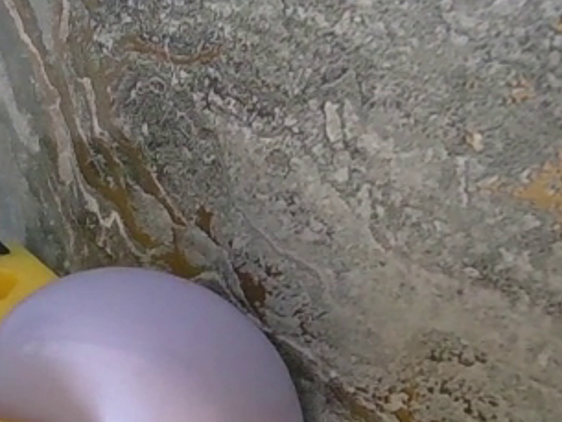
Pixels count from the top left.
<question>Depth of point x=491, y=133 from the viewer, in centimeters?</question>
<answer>Looks like 7.9 cm.</answer>
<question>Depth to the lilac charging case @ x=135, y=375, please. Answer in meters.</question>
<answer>Around 0.091 m.</answer>
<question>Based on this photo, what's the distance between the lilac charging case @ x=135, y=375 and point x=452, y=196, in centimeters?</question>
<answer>Looks like 4.5 cm.</answer>
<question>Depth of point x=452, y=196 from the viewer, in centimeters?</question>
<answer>Point x=452, y=196 sits about 8.4 cm away.</answer>
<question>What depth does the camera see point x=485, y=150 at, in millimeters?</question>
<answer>The depth is 80 mm.</answer>
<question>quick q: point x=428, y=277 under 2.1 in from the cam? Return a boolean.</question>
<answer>false</answer>
